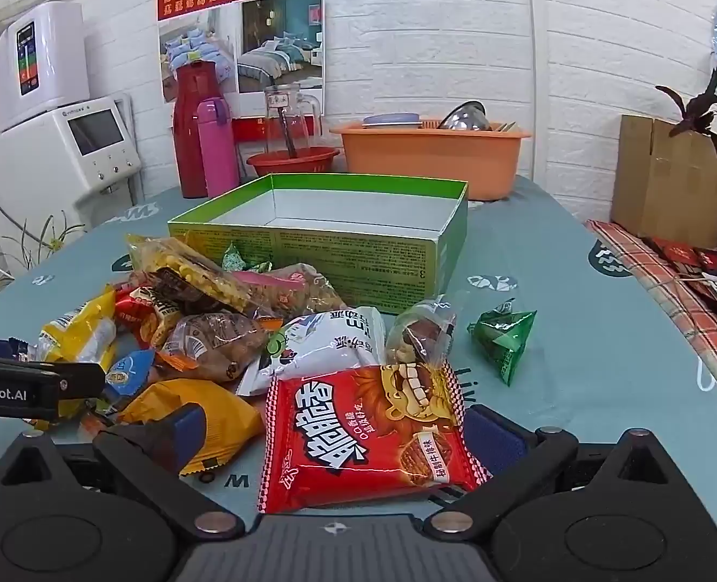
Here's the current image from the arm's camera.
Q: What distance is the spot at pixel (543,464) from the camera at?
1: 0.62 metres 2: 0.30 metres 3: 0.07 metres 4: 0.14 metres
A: 3
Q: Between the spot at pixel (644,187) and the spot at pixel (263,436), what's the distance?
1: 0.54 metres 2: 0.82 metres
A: 2
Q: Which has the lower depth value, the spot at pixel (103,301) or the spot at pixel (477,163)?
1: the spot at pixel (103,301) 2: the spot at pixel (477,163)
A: 1
